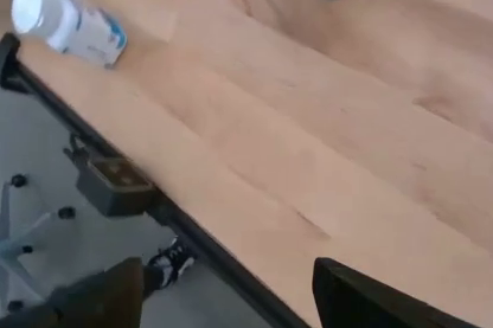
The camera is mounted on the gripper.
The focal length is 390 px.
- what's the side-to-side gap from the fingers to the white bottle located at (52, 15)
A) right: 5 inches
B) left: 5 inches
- B
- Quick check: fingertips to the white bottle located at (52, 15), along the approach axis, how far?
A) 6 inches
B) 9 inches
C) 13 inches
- B
